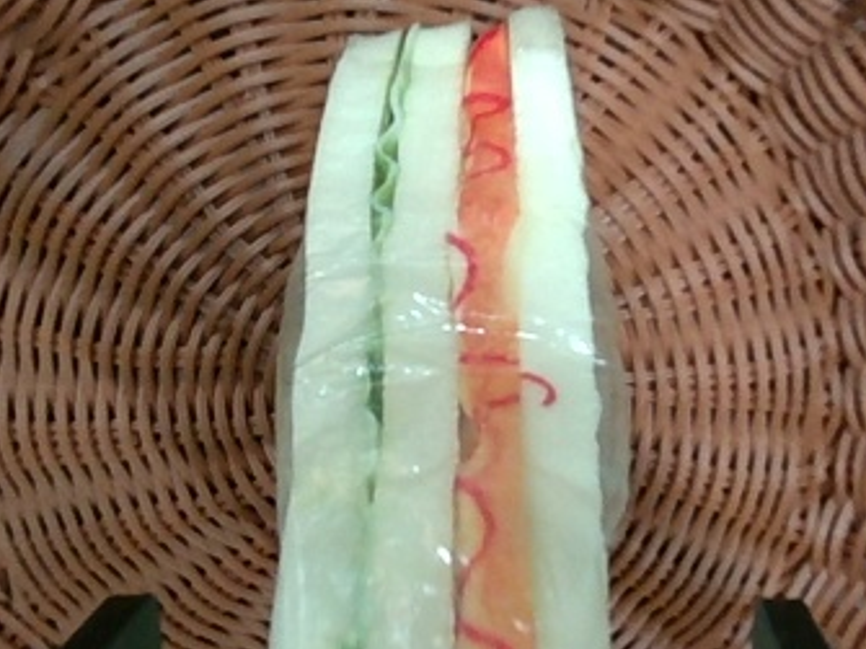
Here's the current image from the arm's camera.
**To bring the reddish-brown woven basket at 19,174 to the sandwich at 453,435, is the motion to the right or to the left in the image? Answer in JSON.**
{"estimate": "right"}

**Is the sandwich at 453,435 at a larger or smaller distance from the camera than the reddish-brown woven basket at 19,174? Say farther or closer. Answer in JSON.**
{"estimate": "closer"}

**Image-space vertical direction needed to move the reddish-brown woven basket at 19,174 onto the sandwich at 453,435: up or down? Answer in JSON.**
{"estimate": "down"}

